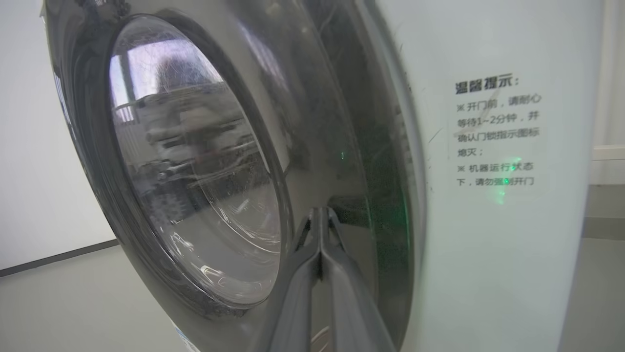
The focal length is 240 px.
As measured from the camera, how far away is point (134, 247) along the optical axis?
12.85 inches

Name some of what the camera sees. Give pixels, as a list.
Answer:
- printed notice [495, 132]
